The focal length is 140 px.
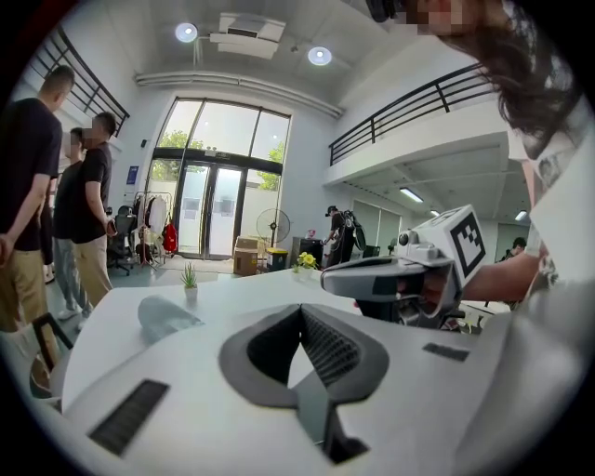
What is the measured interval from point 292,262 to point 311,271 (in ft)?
7.71

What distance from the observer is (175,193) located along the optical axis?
2576 mm

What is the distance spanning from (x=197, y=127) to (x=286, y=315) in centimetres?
447.4

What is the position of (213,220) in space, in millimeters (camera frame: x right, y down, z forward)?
(-2038, -364, 3062)

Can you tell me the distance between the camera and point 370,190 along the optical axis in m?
4.14

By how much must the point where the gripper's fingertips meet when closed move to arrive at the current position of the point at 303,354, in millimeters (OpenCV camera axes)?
(6, 244, 178)

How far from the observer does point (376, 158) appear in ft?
6.89

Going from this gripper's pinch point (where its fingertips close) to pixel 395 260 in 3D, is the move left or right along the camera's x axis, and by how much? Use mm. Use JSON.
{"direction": "right", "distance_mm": 109}

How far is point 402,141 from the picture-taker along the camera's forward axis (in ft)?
5.22

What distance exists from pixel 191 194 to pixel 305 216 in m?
2.85

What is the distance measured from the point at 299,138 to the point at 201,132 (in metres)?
2.55

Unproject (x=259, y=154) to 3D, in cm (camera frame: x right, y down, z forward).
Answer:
(-97.1, -206.8, 320.5)

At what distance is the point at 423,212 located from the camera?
4.67 m

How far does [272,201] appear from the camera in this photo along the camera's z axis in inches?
136.19

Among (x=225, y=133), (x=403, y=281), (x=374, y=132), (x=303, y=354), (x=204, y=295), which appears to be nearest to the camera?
(x=403, y=281)

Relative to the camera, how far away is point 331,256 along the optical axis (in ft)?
8.98

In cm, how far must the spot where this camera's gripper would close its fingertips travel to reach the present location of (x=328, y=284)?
4.1

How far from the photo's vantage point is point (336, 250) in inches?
103.55

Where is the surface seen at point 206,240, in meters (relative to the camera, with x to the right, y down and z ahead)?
(-2.193, 0.108, 3.020)

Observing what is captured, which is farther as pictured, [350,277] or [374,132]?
[374,132]

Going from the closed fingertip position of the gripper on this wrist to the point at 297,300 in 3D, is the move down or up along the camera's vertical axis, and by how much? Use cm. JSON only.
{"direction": "down", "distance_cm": 22.5}

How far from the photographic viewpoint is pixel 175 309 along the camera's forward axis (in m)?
0.28

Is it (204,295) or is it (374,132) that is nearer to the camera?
(204,295)

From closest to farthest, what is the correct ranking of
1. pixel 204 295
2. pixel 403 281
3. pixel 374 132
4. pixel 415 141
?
pixel 403 281, pixel 204 295, pixel 415 141, pixel 374 132

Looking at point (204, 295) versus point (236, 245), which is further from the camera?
point (236, 245)

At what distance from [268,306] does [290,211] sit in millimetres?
3020

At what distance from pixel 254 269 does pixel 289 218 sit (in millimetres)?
1448
